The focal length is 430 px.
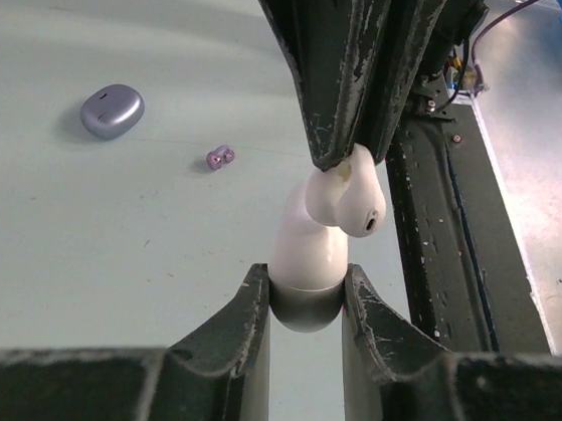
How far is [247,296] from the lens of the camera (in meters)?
0.114

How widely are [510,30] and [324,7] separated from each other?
0.757m

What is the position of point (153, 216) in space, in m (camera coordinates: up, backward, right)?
(-0.006, -0.410, -0.116)

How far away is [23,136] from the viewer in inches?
17.14

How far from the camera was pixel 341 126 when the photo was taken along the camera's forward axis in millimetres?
106

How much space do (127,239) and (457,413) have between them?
38.7 cm

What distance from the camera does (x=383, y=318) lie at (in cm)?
9.7

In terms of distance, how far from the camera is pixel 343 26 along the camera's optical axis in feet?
0.321

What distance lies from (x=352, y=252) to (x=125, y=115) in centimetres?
26.2

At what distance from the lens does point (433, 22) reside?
0.326 ft

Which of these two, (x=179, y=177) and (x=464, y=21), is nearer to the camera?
(x=179, y=177)

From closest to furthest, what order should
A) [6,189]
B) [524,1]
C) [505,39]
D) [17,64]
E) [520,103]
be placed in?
[6,189] < [17,64] < [520,103] < [505,39] < [524,1]

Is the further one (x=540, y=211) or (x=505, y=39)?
(x=505, y=39)

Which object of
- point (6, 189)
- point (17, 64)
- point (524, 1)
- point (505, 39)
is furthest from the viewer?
point (524, 1)

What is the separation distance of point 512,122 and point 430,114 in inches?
5.28

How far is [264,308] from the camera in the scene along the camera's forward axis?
109mm

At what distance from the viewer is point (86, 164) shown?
1.407 feet

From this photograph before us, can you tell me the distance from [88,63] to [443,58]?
1.403 feet

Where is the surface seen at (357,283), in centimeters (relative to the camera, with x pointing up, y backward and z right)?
(-2.1, -12.4, 2.2)

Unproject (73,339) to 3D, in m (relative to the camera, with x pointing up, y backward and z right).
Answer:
(-0.099, -0.342, -0.158)

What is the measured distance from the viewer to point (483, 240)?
1.484 ft

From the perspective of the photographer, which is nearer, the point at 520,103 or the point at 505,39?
the point at 520,103

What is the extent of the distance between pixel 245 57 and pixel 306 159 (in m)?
0.169
